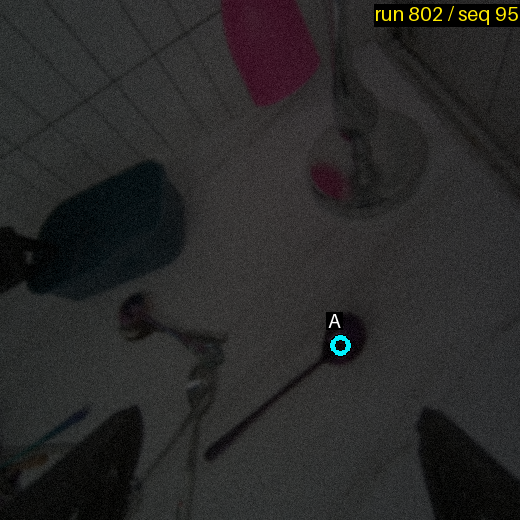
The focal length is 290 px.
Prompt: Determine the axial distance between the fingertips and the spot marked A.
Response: 15.3 cm

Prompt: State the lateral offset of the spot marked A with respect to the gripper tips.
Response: right by 5.7 cm

